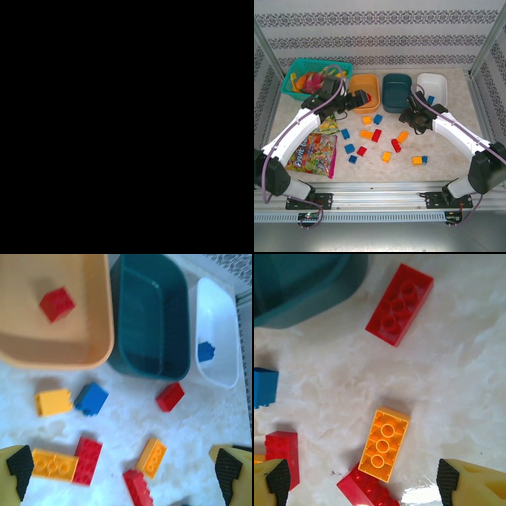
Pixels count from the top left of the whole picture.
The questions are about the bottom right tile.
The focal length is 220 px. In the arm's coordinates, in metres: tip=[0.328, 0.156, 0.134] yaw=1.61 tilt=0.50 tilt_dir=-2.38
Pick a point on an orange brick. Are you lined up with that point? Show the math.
Orange brick: at (383, 444)
Spot straight below the gripper: (404, 418)
Offset right in the picture ≈ -0.019 m
Offset up in the picture ≈ -0.027 m
Picture right, in the arm's axes = (cos(yaw), sin(yaw)) = (cos(1.61), sin(1.61)) = (-0.039, 0.999)
Picture up, in the arm's axes = (-sin(yaw), cos(yaw)) = (-0.999, -0.039)
Move = offset right * picture right + offset up * picture up = -0.019 * (-0.039, 0.999) + (-0.027) * (-0.999, -0.039) = (0.028, -0.018) m
Target = tip + move = (0.328, 0.156) + (0.028, -0.018) = (0.356, 0.138) m
Distance to move = sqrt(0.028^2 + (-0.018)^2) = 0.033 m
Lined up (within 0.02 m)? 0.033 >= 0.02, so no
